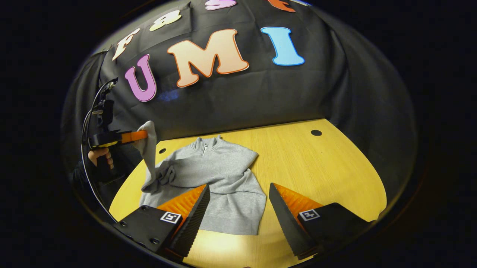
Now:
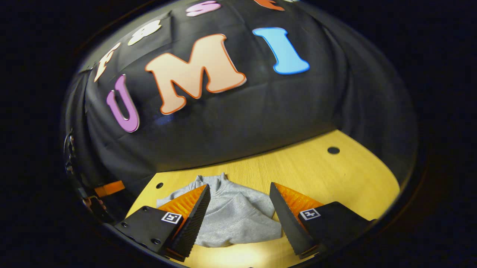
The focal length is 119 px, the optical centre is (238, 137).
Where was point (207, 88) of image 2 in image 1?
[217, 70]
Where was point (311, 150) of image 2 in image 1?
[297, 130]
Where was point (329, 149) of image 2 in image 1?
[312, 131]
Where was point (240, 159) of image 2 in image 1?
[235, 131]
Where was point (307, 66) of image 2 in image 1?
[302, 61]
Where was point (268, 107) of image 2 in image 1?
[264, 89]
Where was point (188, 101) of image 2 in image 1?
[200, 78]
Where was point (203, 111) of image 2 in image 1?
[210, 87]
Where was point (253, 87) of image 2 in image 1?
[254, 72]
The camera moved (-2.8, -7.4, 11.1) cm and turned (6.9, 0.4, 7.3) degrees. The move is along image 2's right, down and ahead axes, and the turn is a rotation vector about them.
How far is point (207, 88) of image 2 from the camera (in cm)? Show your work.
Same point in image 1: (217, 70)
Lens distortion: too large to triangulate
Estimated depth ~ 40.3 cm
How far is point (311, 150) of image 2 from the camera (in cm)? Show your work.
Same point in image 1: (297, 130)
Lens distortion: too large to triangulate
Estimated depth ~ 43.0 cm
